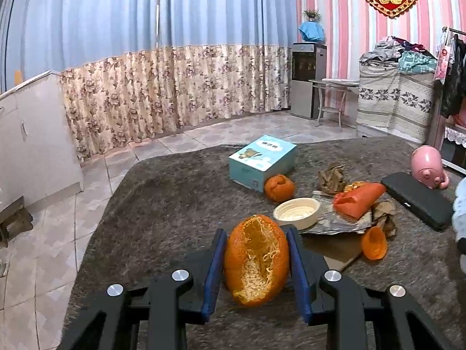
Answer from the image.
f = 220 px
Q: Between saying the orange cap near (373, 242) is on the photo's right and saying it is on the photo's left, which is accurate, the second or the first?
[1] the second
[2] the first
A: [2] the first
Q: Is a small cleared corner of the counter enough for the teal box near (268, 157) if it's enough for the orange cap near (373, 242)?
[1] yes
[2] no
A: [2] no
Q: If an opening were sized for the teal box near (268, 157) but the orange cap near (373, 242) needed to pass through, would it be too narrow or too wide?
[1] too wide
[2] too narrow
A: [1] too wide
